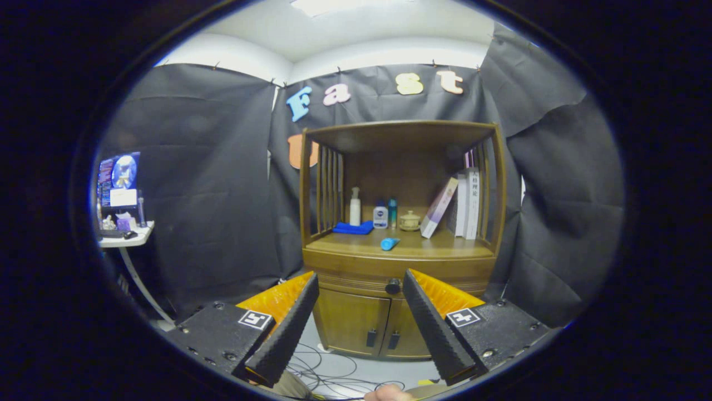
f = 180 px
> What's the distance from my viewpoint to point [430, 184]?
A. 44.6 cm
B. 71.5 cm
B. 71.5 cm
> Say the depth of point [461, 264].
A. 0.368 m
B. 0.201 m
A. 0.368 m
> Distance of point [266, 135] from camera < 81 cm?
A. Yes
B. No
B. No
